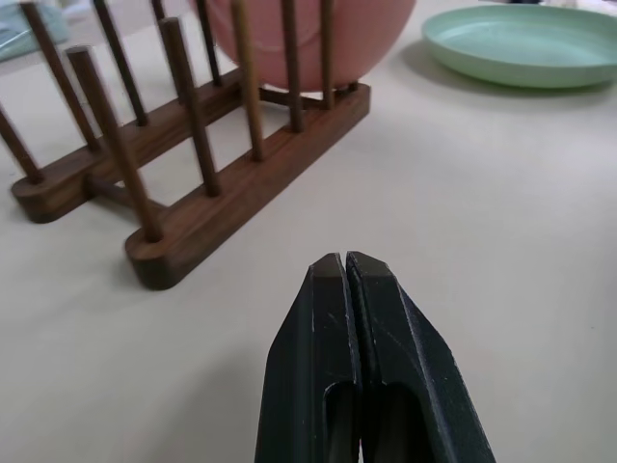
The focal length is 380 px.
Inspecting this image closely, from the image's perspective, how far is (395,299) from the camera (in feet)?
0.241

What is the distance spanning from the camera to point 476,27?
16.59 inches

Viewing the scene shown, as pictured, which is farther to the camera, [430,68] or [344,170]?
[430,68]

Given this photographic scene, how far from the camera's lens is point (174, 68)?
15.0 cm

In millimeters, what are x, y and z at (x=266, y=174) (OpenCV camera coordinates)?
(-23, -32, 209)

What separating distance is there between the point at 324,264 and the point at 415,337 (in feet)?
0.092

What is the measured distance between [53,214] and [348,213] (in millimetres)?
163

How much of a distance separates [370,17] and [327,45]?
0.095ft

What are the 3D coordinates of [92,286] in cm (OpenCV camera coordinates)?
(-9.8, 2.4, 17.1)

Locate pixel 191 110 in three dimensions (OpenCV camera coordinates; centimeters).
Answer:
(-5.0, -5.2, 16.1)

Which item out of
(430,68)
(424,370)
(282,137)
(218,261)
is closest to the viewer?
(424,370)

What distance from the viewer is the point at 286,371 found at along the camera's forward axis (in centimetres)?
6.2

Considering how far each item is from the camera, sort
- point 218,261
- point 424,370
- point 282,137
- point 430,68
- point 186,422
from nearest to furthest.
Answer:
point 424,370, point 186,422, point 218,261, point 282,137, point 430,68

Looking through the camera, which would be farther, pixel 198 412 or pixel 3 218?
pixel 3 218

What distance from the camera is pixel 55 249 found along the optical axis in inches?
7.54

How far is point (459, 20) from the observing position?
0.408m

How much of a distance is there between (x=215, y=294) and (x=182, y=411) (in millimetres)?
51

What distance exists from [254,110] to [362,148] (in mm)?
89

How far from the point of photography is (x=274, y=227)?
19.9cm

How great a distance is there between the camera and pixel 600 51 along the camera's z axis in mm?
356

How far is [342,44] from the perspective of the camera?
233mm

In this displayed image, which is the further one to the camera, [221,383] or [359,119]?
[359,119]
